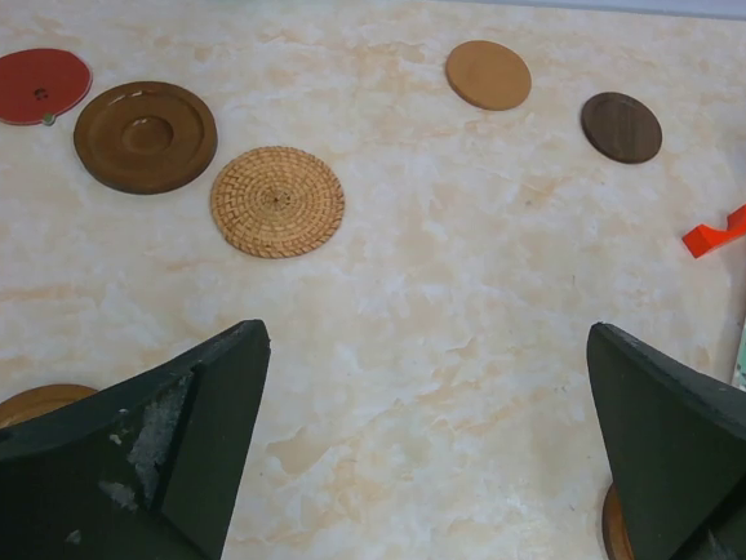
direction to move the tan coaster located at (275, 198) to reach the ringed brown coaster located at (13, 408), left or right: left
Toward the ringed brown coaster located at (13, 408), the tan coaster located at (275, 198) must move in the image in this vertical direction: down.
